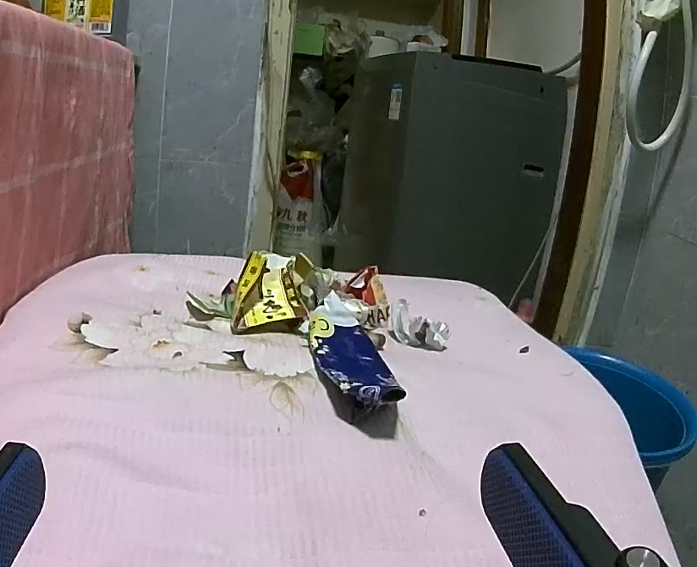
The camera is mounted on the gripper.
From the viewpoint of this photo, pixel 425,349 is 40 centimeters away.
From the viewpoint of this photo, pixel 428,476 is 25 centimeters away.
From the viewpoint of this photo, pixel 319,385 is 31 centimeters away.
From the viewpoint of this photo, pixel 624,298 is 109 centimeters away.
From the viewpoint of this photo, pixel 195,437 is 25 centimeters away.
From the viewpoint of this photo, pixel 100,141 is 56 centimeters away.
